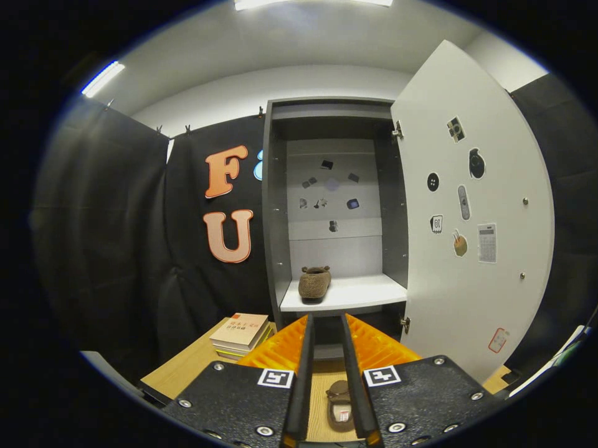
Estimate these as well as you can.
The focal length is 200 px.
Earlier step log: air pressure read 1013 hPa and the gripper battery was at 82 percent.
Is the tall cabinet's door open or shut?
The cabinet door is wide open.
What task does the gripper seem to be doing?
It seems to be moving a pair of brown slippers into or out of the cabinet.
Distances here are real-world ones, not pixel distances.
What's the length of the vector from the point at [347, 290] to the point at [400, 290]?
0.153 m
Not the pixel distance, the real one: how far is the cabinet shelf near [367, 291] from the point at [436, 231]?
0.299 m
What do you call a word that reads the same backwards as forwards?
A palindrome
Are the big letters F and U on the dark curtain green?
No, the letters F and U are orange with a pale outline.
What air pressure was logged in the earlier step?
1013 hPa
